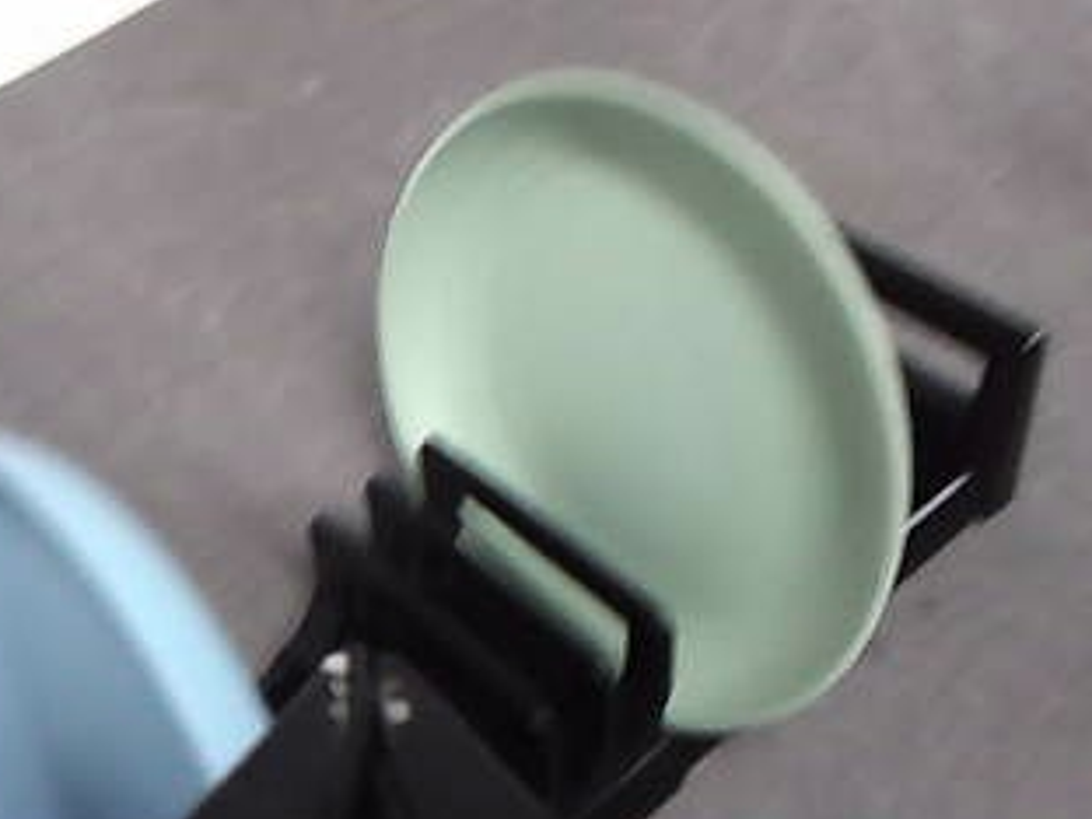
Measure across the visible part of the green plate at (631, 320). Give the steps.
True size ≈ 18.6 cm
Edges: (433, 147), (880, 600)
Apparent size = √((880 − 433)² + (600 − 147)²) = 636 px
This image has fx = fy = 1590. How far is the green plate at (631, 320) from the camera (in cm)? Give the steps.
Depth = focal length × true size ÷ apparent size = 1590 × 18.6 ÷ 636 = 46.5 cm
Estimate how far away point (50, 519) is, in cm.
33.7
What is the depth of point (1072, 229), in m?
0.633
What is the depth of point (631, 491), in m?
0.491
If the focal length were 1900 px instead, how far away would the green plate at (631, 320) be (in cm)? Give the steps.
Depth = focal length × true size ÷ apparent size = 1900 × 18.6 ÷ 636 = 55.6 cm
